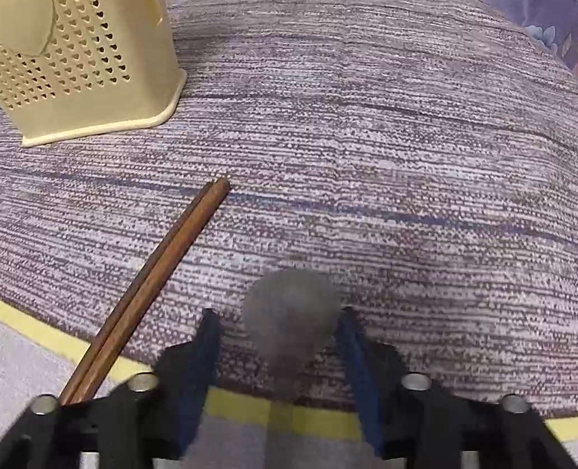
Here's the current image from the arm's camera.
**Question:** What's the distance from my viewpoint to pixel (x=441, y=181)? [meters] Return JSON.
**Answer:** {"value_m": 0.159}

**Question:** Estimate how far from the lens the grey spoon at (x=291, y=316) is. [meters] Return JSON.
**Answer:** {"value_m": 0.131}

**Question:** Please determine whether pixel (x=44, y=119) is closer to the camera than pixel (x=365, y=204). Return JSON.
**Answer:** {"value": false}

